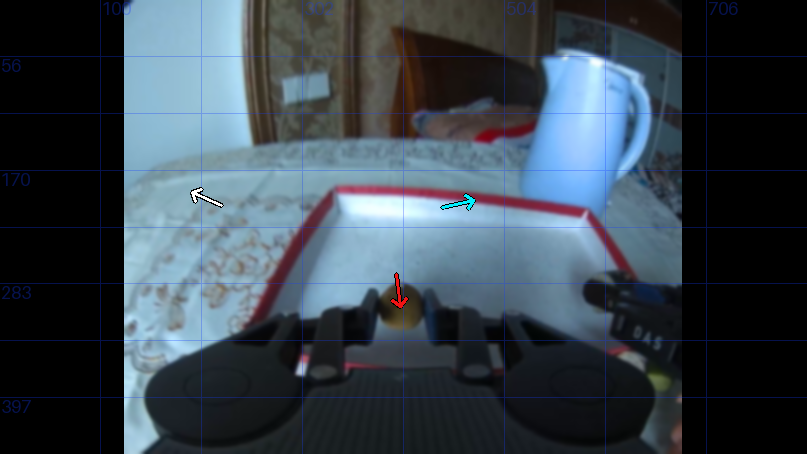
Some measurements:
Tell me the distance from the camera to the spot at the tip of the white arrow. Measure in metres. 0.352
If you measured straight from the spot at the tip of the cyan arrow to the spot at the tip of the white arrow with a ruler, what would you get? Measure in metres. 0.458
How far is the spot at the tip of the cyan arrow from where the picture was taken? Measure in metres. 0.282
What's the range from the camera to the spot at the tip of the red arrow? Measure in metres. 0.134
